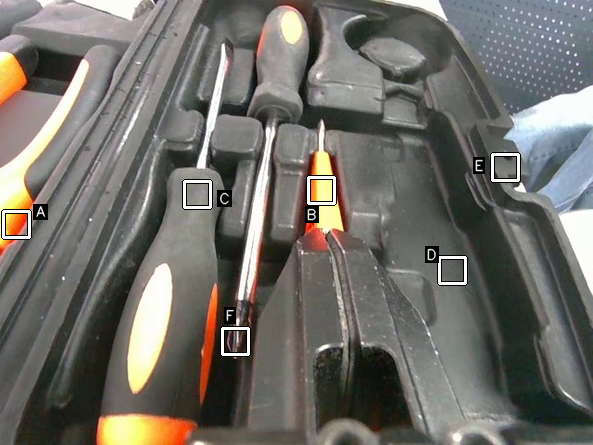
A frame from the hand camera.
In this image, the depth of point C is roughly 12 centimeters.
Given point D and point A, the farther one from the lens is point D.
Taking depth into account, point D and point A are 14 centimeters apart.
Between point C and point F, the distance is 5 centimeters.
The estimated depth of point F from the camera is 9 centimeters.
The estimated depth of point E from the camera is 13 centimeters.
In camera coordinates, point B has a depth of 12 centimeters.
